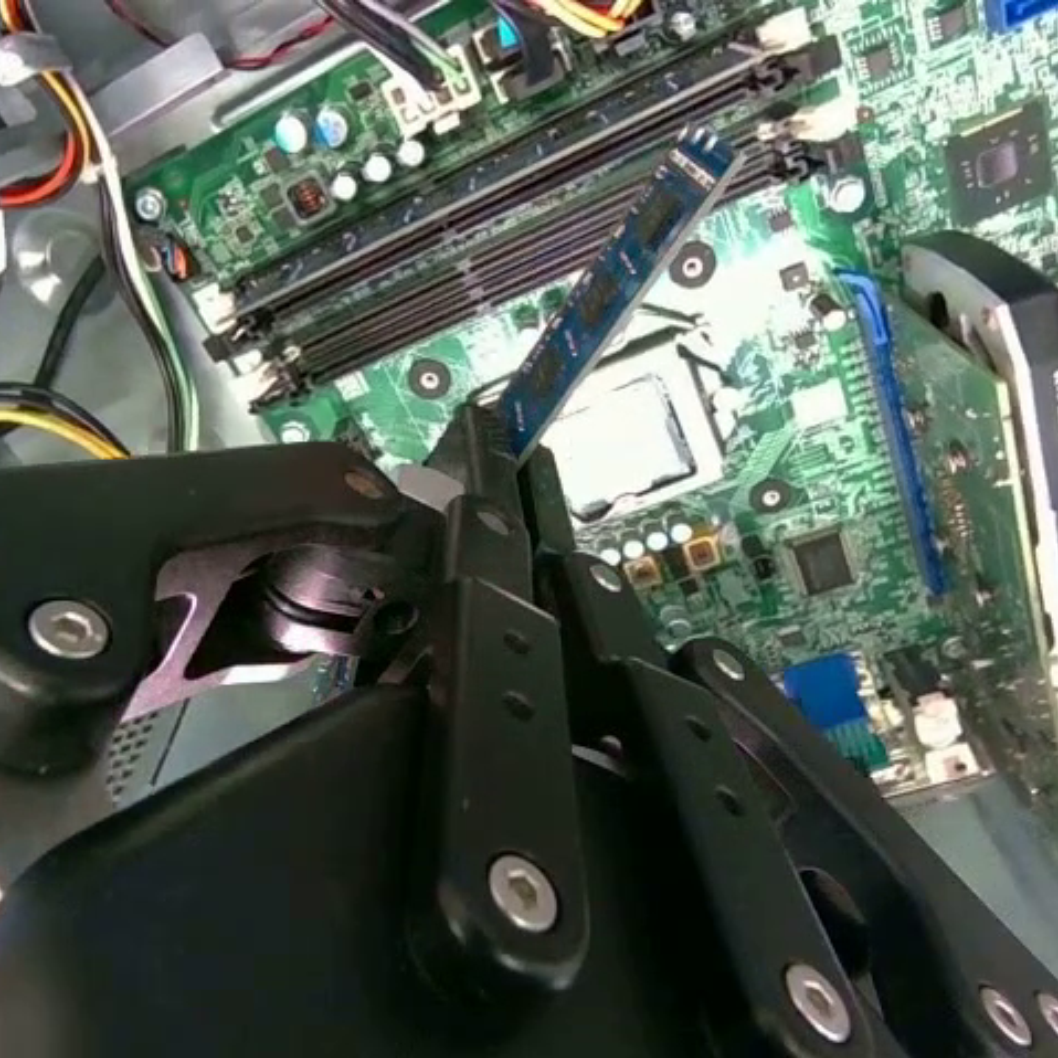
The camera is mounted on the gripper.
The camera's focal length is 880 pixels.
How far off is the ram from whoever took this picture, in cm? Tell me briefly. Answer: Close to 15.0 cm.
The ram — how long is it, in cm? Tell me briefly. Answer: Around 5.9 cm long.
